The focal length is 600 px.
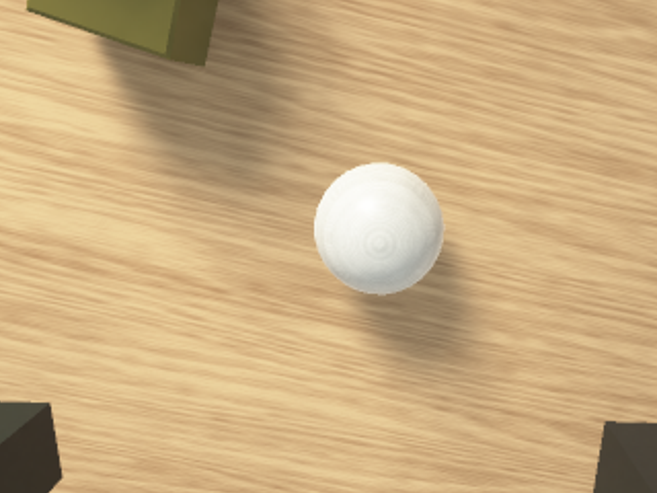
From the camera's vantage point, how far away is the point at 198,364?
1.045 ft

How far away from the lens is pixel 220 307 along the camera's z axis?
1.019ft

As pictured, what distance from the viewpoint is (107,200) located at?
30.3 cm

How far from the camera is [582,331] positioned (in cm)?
29.8

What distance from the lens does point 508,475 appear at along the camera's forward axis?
0.32m

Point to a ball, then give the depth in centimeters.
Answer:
(378, 229), 23.8 centimeters

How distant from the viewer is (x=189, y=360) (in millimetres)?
318
